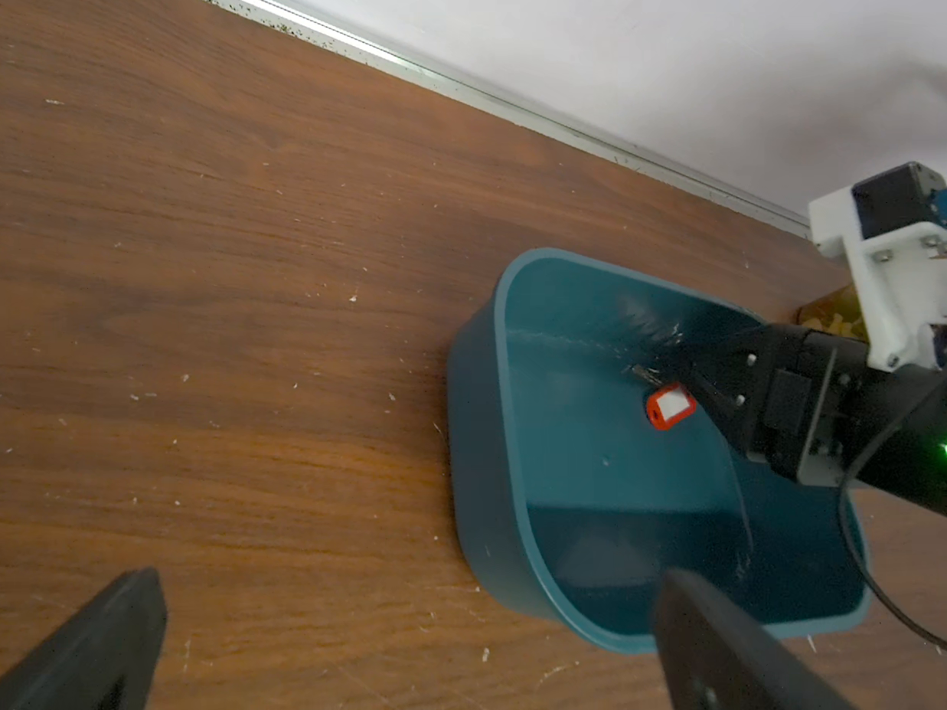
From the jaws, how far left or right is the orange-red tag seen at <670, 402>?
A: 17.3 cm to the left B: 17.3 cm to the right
B
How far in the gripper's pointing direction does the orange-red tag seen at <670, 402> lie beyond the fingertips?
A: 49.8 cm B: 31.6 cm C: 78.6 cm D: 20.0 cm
D
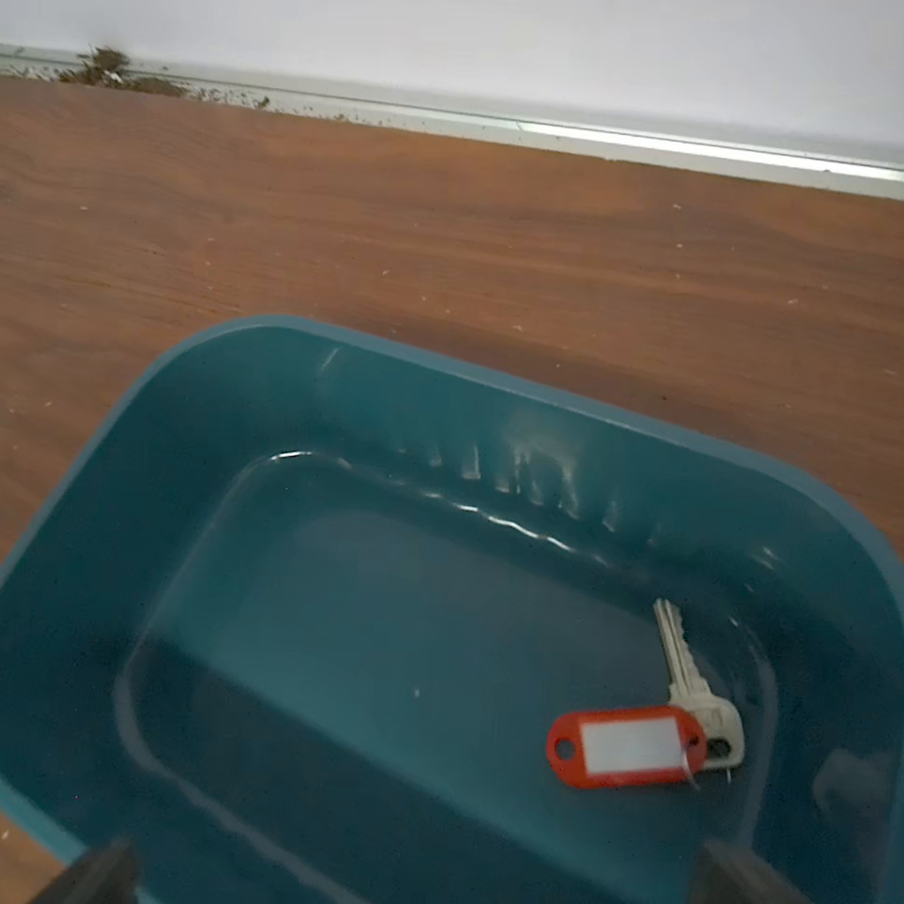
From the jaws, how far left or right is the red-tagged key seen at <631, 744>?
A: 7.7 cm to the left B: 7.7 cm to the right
B
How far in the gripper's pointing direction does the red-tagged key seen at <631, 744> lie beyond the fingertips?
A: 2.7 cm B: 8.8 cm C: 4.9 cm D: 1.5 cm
B
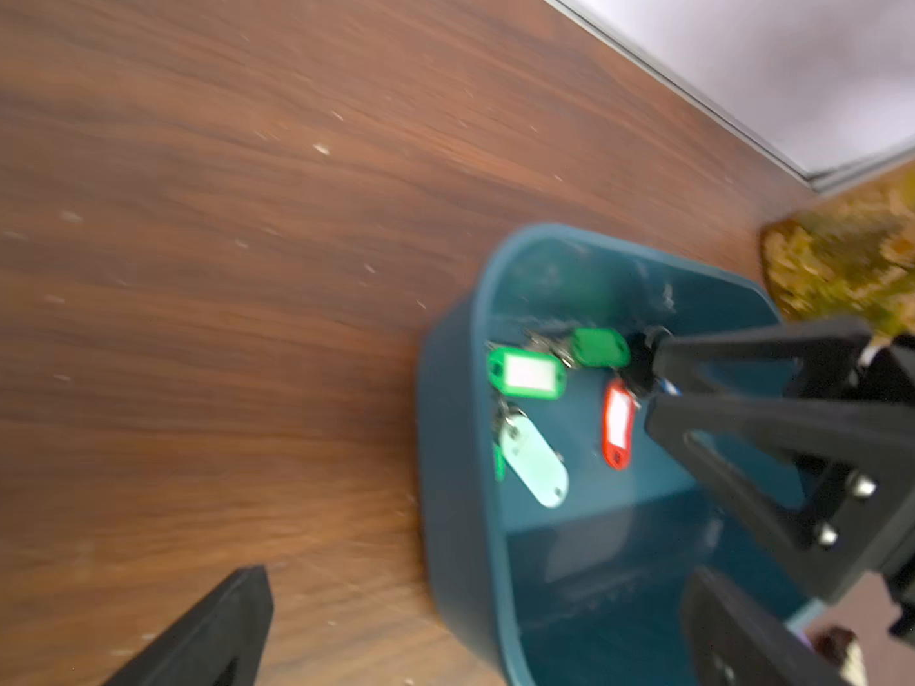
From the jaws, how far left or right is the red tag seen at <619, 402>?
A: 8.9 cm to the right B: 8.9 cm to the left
A
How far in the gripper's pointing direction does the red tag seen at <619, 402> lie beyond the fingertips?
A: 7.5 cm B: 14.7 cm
B
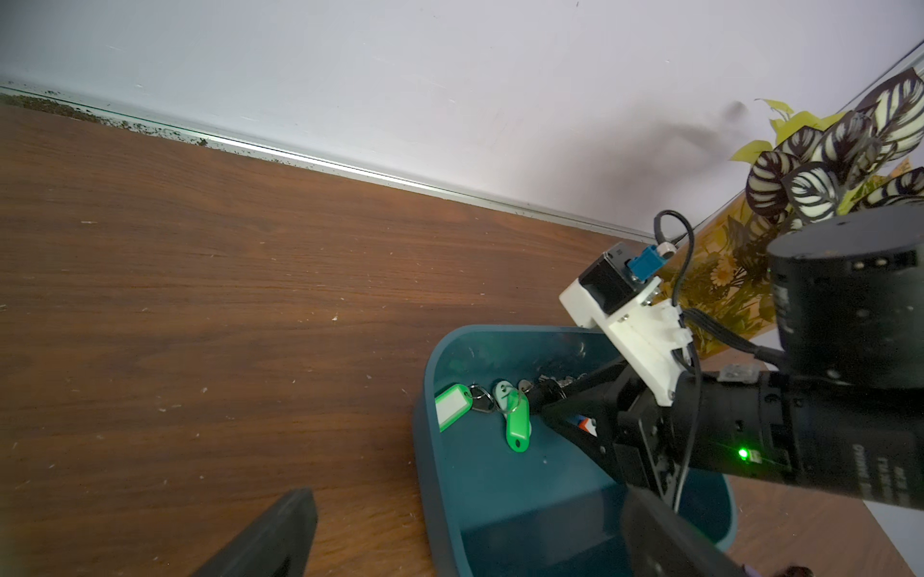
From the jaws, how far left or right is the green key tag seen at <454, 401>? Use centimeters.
0.6 cm to the left.
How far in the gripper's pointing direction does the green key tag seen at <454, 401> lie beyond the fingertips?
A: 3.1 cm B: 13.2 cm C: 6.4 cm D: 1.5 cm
B
